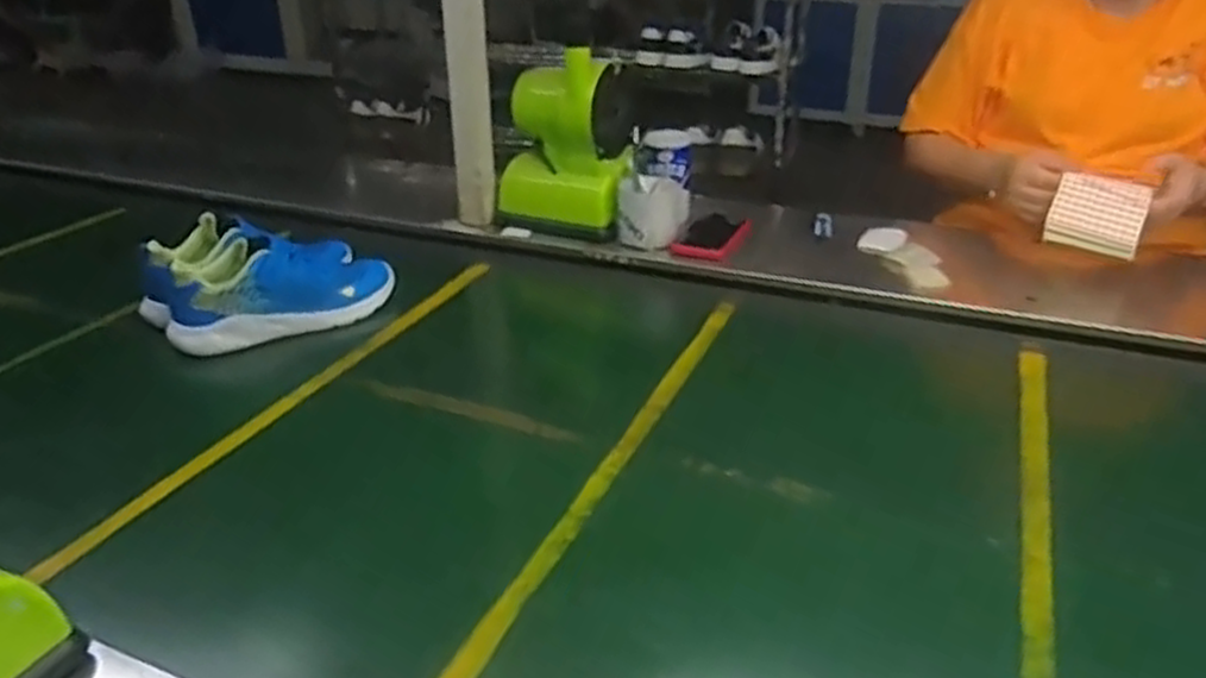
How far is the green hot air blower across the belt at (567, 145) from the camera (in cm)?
122.2
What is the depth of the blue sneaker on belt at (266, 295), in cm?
104.8
